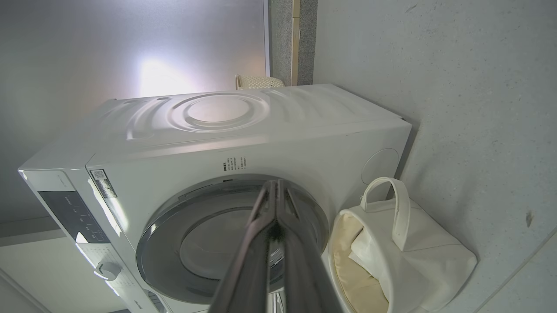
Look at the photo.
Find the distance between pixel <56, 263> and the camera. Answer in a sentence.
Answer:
The camera is 49.9 inches from pixel <56, 263>.
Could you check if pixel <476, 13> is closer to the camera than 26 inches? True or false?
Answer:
True
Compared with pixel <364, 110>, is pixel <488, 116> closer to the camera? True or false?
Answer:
True
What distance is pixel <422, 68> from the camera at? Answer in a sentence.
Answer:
It's roughly 20.2 inches from the lens.
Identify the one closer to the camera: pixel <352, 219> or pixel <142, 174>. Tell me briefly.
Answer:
Should be pixel <142, 174>.
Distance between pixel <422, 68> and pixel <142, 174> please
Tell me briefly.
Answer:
About 26.5 inches, straight-line.
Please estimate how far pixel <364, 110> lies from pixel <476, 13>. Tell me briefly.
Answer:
~11.5 inches
